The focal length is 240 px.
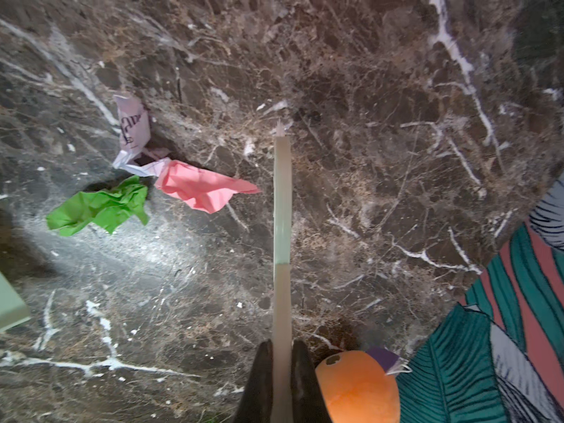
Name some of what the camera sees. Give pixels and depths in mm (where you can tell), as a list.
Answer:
- orange toy [357,384]: 265 mm
- slim hand brush [281,204]
- pink scrap [200,187]: 215 mm
- white scrap [132,128]: 183 mm
- green scrap [100,209]: 197 mm

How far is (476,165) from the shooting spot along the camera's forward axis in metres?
0.294

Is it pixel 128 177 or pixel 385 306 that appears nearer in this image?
pixel 128 177

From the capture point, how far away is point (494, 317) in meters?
0.384

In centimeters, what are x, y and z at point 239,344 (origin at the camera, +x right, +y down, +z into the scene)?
(-5.3, 15.7, 29.3)

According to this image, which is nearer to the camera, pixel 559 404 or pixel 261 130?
pixel 261 130

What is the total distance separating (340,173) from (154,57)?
18.8cm

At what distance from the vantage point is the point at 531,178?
0.323 metres

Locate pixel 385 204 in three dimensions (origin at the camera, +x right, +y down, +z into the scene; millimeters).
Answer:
(122, -6, 280)

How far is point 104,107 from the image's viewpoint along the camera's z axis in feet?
0.612

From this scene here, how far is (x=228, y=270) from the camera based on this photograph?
0.844ft

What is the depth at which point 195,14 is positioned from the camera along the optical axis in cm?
18.3

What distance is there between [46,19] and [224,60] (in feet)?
0.385

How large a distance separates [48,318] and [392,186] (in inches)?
14.97

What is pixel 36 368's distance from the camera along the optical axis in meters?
0.239

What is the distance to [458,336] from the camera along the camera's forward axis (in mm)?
413

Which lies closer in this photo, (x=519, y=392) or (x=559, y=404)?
(x=559, y=404)

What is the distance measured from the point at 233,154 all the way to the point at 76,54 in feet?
0.416
